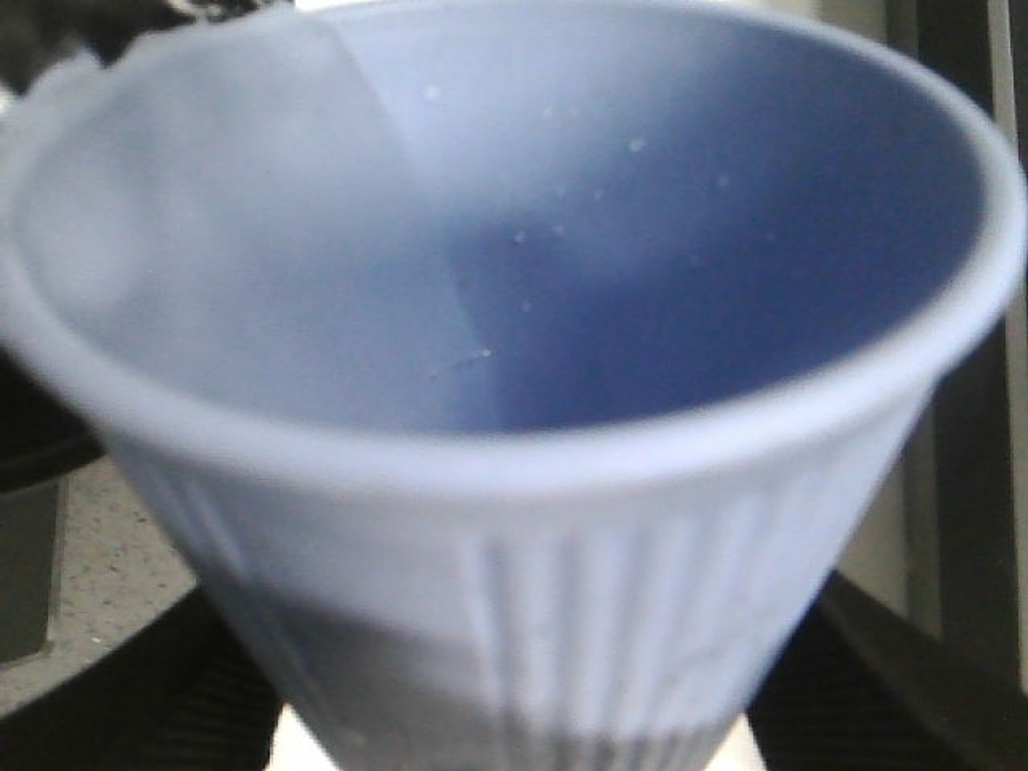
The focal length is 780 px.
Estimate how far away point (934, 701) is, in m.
0.070
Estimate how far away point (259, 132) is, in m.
0.091
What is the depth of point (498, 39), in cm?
9.7
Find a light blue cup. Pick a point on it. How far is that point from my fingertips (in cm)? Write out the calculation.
Where the fingertips would meet: at (524, 582), depth ≈ 11.7 cm
Light blue cup: at (741, 314), depth ≈ 9.7 cm
Forward = object depth - fingertip depth = 9.7 - 11.7 = -2.0 cm
Right of the fingertips ≈ 2.6 cm
Down from the fingertips ≈ -3.9 cm
Straight-line distance = √(forward² + right² + down²) = √((-2.0)² + 2.6² + (-3.9)²) = 5.1 cm
